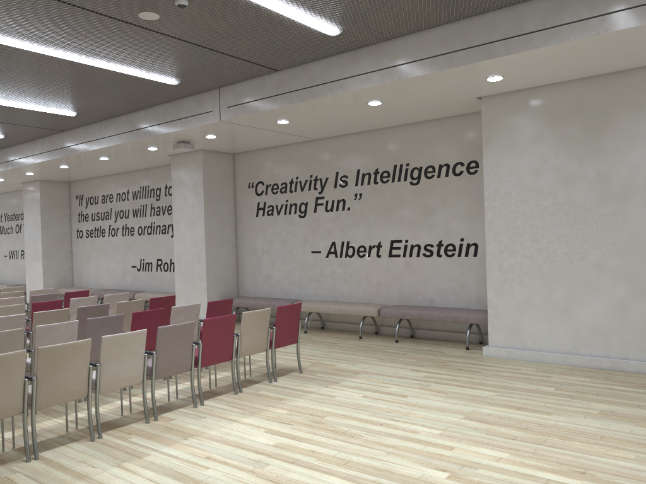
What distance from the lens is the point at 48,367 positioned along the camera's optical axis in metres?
4.47

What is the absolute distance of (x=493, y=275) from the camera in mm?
7513

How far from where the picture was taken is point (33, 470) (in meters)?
4.20

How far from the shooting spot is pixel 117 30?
6073 millimetres

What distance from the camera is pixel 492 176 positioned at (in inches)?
295

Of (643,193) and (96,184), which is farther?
(96,184)

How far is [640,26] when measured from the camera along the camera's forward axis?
508cm

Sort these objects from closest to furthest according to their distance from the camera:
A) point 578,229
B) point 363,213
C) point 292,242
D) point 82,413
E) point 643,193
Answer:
point 82,413 < point 643,193 < point 578,229 < point 363,213 < point 292,242

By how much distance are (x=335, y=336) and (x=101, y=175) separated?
8.61 m

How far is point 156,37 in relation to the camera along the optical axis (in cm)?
632

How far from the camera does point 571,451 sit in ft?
13.9

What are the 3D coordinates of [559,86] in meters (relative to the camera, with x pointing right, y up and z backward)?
(2.94, 1.93, -6.93)

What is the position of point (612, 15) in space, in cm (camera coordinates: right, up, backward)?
(268, 210, -518)

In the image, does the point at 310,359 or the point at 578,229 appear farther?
the point at 310,359

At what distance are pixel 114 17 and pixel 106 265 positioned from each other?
33.3 ft

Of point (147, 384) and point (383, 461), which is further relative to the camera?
point (147, 384)

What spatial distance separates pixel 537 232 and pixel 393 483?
14.5 feet

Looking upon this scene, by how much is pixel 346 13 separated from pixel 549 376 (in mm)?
4615

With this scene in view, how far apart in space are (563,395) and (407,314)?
3215 millimetres

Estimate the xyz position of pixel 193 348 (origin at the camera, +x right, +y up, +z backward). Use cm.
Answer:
(-130, -107, -564)

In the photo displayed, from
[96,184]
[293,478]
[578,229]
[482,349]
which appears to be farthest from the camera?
[96,184]

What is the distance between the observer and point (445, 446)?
14.5 feet

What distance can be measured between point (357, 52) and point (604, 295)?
13.8ft
